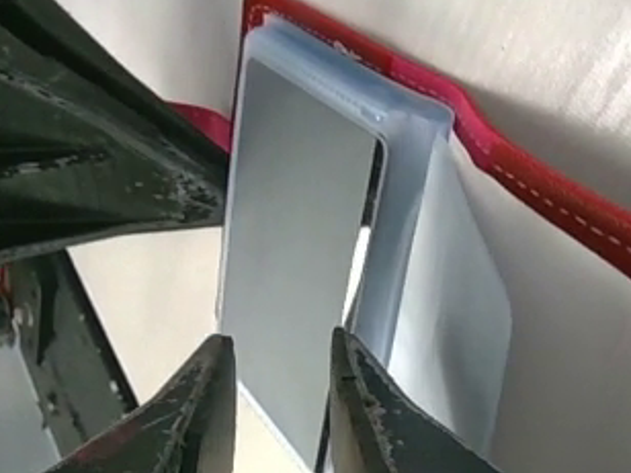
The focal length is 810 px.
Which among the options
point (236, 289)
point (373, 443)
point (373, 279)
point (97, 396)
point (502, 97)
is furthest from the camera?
point (97, 396)

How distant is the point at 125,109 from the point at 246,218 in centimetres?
4.0

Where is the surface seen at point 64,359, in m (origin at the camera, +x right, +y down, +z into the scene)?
(-0.133, 0.065, 0.424)

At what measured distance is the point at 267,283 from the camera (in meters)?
0.20

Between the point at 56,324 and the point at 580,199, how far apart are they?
357mm

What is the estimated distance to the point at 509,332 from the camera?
0.480 ft

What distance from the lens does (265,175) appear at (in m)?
0.19

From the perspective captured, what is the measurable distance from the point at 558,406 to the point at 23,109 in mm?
139

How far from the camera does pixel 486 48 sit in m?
0.14

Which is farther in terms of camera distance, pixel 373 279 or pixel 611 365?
pixel 373 279

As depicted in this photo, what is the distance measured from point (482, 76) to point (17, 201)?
126 millimetres

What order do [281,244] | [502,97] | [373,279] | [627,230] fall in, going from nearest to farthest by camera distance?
1. [627,230]
2. [502,97]
3. [373,279]
4. [281,244]

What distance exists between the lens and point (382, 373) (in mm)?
120

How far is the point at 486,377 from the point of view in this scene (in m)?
0.15

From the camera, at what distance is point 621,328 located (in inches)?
5.07

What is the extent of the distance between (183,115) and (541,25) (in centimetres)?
12.5

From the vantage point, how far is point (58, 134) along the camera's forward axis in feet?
0.65

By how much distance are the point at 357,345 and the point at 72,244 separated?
10.5 cm

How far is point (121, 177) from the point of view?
20.6cm

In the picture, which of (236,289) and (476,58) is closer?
(476,58)

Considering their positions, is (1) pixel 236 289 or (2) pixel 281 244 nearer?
(2) pixel 281 244

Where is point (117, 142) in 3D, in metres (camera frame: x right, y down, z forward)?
(-0.049, -0.023, 0.199)

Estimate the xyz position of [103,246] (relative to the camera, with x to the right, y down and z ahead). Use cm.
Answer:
(-9.4, 0.5, 35.3)
